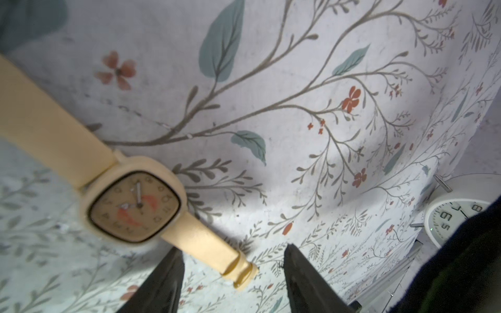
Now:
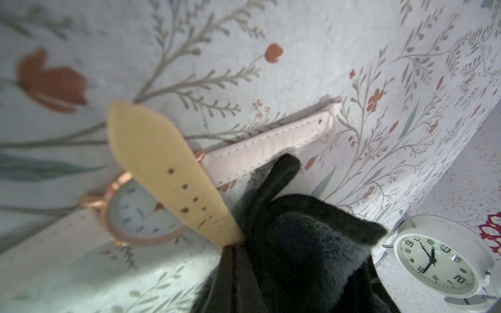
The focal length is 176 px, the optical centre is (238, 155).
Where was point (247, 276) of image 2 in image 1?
moved
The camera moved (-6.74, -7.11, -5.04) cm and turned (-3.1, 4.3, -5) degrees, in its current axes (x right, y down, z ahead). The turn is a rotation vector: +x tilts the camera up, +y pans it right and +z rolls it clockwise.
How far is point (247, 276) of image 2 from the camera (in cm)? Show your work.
In image 1: it moved, so can't triangulate
Depth ≈ 6.7 cm
